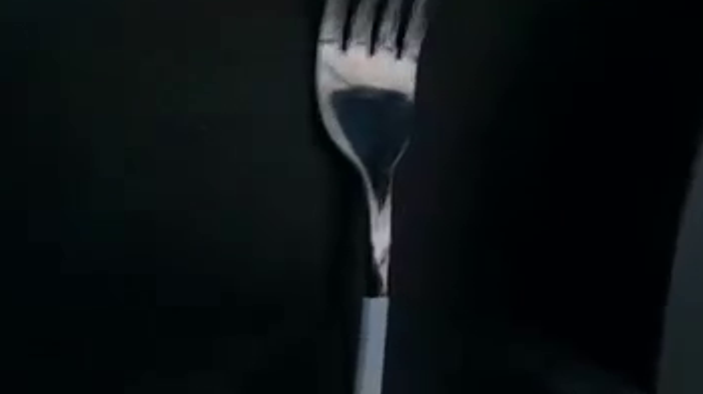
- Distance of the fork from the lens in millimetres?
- 118mm or so.
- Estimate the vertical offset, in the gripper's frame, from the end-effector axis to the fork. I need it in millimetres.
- 46mm up.
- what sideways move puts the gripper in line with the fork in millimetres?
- Best guess: 7mm to the left.
